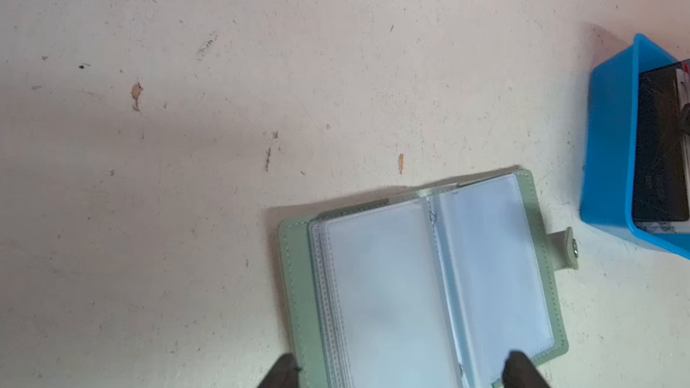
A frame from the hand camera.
Question: Is a rightward sweep from the image centre the one that risks meeting the credit cards at [660, 158]?
(1) no
(2) yes
Answer: 2

Question: Drag the credit cards at [660, 158] horizontally toward the nearest side edge of the frame. Which of its sides is at the front, left or right?
(1) right
(2) left
Answer: 1

